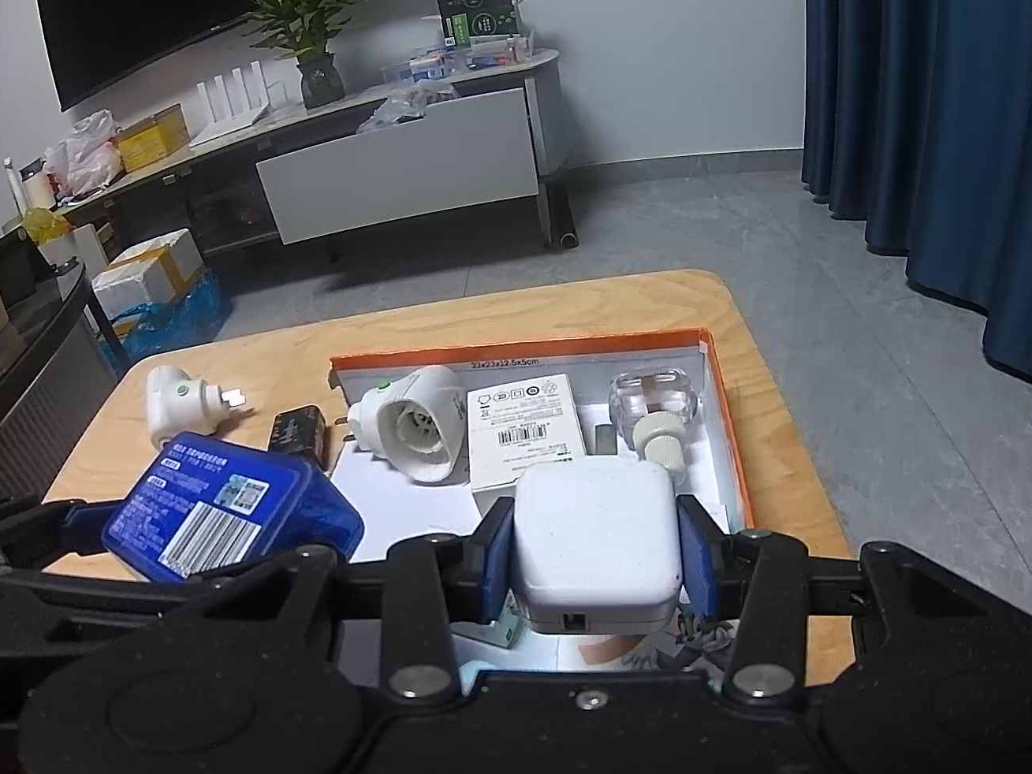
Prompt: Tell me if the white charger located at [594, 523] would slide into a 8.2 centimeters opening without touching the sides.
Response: yes

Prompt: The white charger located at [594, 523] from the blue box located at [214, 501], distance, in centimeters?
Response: ~12.4 centimeters

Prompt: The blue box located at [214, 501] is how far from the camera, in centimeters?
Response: ~15.4 centimeters

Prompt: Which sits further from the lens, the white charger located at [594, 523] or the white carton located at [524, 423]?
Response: the white carton

